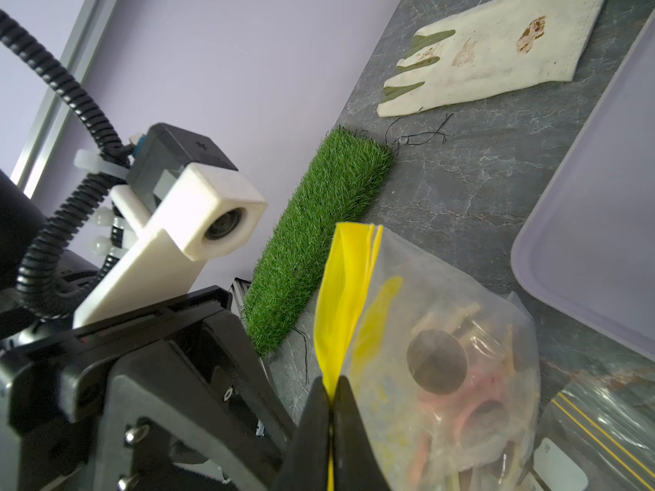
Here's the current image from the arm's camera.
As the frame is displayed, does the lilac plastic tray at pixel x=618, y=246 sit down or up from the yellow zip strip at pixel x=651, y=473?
Up
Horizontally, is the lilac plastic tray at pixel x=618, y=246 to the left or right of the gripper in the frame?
Right
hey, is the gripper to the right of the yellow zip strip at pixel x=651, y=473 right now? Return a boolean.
False
